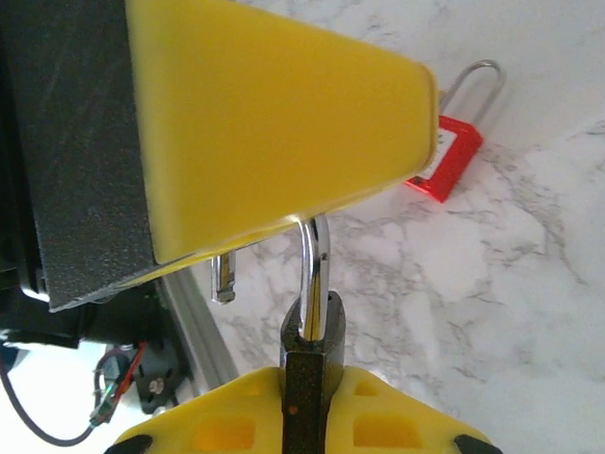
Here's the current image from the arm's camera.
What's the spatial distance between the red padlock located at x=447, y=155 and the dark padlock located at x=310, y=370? As the crow flies, the red padlock located at x=447, y=155 to the dark padlock located at x=310, y=370 is 0.190 m.
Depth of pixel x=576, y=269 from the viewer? Pixel x=576, y=269 appears at a camera distance of 0.192 m.
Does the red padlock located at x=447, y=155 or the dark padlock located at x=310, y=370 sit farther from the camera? Out of the red padlock located at x=447, y=155 and the dark padlock located at x=310, y=370, the one further from the camera is the red padlock.
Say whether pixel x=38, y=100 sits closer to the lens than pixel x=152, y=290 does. yep
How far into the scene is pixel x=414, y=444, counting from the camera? Pixel x=414, y=444 lies at roughly 0.068 m from the camera.
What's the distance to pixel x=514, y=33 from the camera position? The range from the camera to pixel x=514, y=33 is 0.250 m.
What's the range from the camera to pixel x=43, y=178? Looking through the camera, pixel x=43, y=178 is about 0.064 m away.
